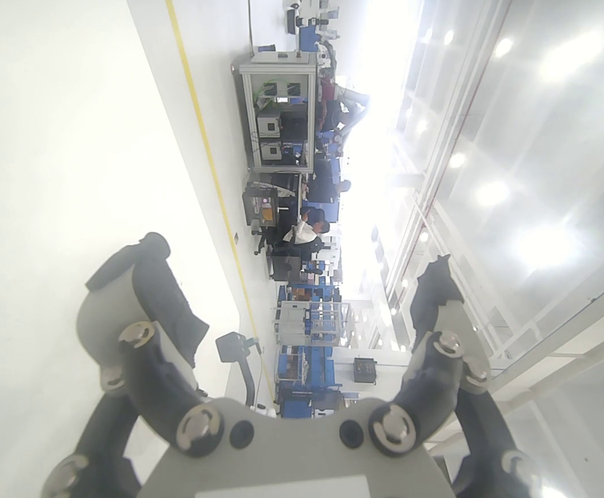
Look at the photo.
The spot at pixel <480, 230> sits 4.659 m from the camera.
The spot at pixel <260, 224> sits 3.195 m from the camera.
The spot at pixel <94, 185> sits 0.313 m from the camera.
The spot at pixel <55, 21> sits 0.264 m from the camera.
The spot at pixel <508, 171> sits 4.030 m from the camera.
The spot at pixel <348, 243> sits 6.426 m from the camera.
